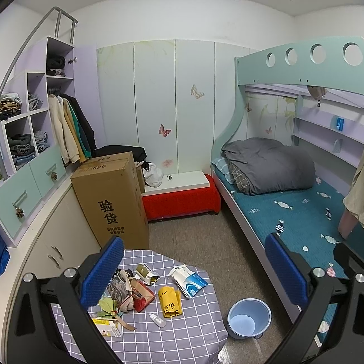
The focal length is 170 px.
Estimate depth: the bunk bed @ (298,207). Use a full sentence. The camera sees the bunk bed @ (298,207) at a depth of 1157 millimetres.
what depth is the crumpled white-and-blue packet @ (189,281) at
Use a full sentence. Seen from the camera, the crumpled white-and-blue packet @ (189,281) lies at a depth of 470 millimetres.
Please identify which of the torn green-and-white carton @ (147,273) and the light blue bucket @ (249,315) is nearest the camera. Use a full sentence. Between the light blue bucket @ (249,315) and the torn green-and-white carton @ (147,273), the nearer to the camera turns out to be the torn green-and-white carton.
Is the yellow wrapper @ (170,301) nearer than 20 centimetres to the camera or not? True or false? False
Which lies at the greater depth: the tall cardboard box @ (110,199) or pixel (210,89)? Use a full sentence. Depth comparison of the tall cardboard box @ (110,199) and pixel (210,89): the farther is pixel (210,89).
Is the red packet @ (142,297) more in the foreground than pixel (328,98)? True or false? True
